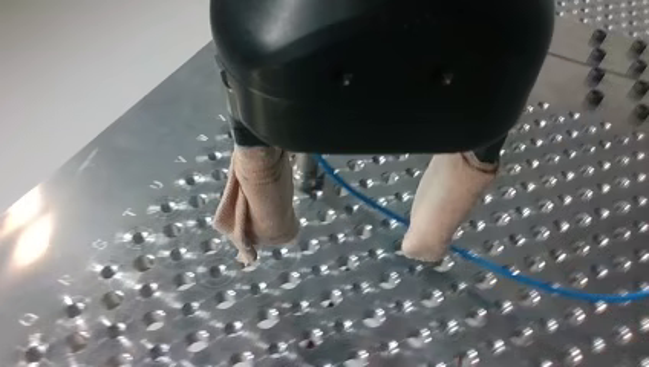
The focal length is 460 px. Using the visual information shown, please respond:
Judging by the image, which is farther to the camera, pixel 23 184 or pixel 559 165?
pixel 559 165

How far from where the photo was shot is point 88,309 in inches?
7.42

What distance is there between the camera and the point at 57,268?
199mm

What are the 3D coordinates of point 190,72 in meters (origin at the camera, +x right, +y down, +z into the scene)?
(-0.088, -0.079, 0.295)

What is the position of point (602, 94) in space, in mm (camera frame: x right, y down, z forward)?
(183, -70, 314)

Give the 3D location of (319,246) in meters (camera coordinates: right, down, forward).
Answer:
(-0.005, 0.023, 0.219)

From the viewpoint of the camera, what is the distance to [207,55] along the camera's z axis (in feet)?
1.013

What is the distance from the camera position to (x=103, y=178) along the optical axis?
233 mm

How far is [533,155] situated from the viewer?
0.274 meters

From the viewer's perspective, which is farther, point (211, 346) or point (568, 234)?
point (568, 234)

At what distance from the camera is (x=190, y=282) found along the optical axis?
20.1cm

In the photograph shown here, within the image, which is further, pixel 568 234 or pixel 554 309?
pixel 568 234

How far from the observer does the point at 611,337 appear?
0.202 m

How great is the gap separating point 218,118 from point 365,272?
0.421 ft

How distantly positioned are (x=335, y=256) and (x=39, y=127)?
0.177m

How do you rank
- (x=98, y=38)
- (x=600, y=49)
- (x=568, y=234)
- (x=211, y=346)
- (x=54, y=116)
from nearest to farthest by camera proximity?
(x=211, y=346) → (x=568, y=234) → (x=54, y=116) → (x=98, y=38) → (x=600, y=49)

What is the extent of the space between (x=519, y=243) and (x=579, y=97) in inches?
5.76

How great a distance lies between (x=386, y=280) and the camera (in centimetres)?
21.0

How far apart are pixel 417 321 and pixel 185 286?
0.328 ft

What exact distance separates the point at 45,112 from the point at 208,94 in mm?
90

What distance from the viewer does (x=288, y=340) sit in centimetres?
18.8

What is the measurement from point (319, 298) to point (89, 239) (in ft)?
0.350

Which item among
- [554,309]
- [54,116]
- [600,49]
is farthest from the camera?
[600,49]
